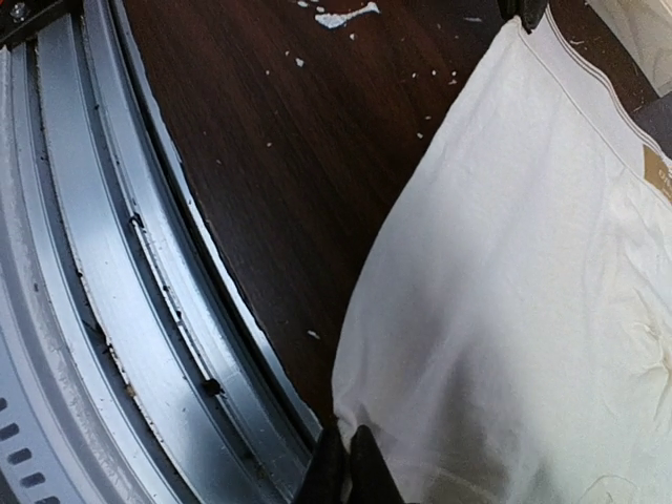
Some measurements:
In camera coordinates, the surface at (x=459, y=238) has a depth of 4.8 inches.
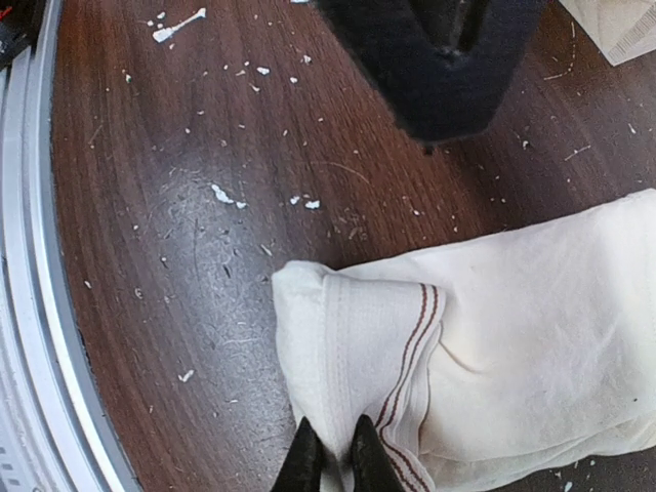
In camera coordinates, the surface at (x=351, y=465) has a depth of 3.0 inches.
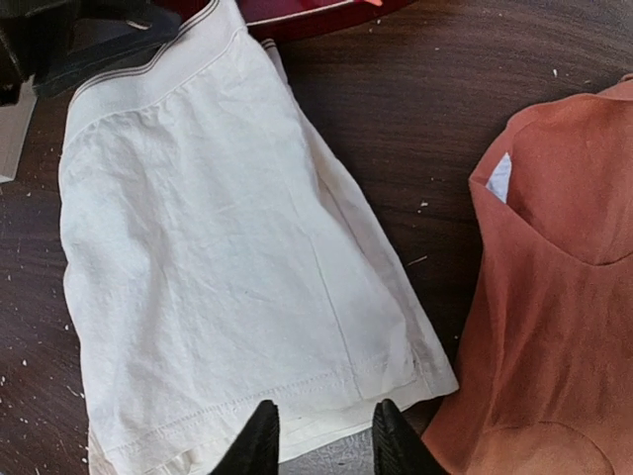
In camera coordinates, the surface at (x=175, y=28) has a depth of 5.4 inches.
